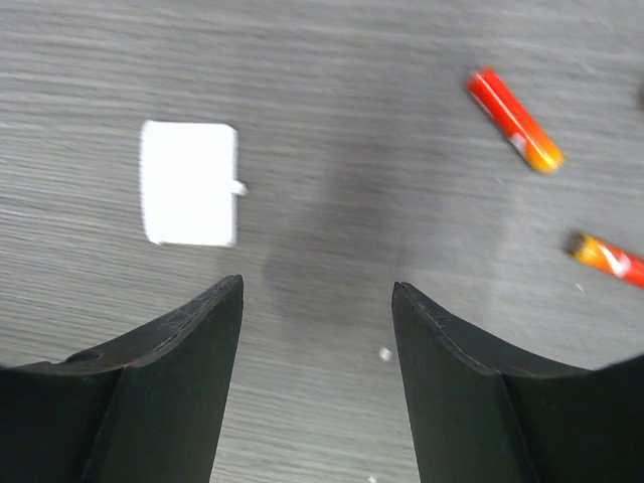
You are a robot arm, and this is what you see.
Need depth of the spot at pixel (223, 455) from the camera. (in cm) around 18.5 centimeters
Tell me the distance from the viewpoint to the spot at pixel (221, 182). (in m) around 0.162 meters
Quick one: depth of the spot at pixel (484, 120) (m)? around 0.147 meters
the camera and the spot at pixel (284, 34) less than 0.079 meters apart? no
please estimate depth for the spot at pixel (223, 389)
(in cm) around 12.4 centimeters
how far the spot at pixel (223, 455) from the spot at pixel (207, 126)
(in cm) around 15.0 centimeters
